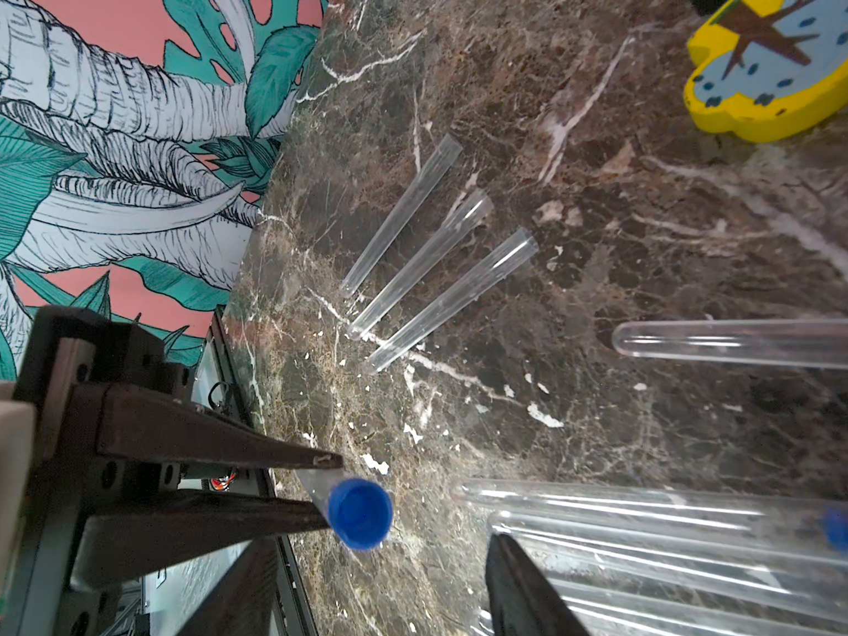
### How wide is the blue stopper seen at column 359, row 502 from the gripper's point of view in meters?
approximately 0.017 meters

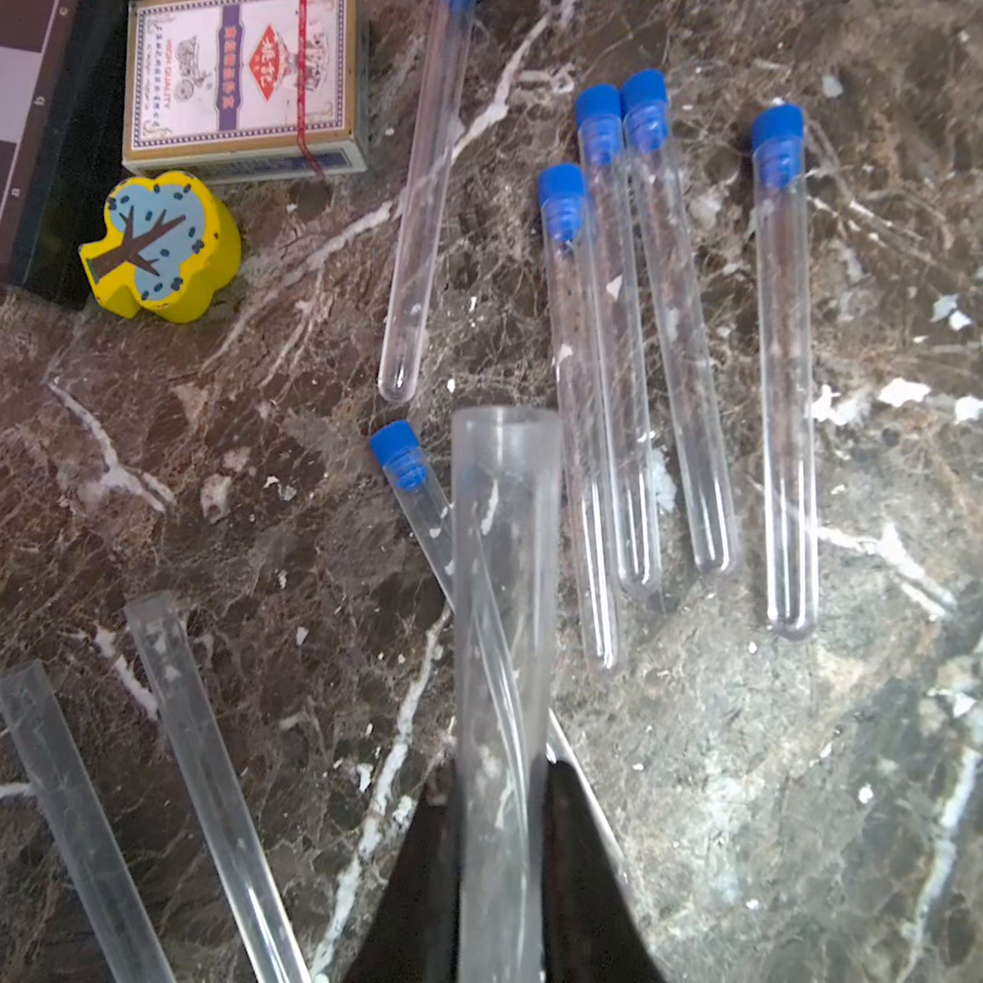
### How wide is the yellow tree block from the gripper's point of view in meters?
approximately 0.050 meters

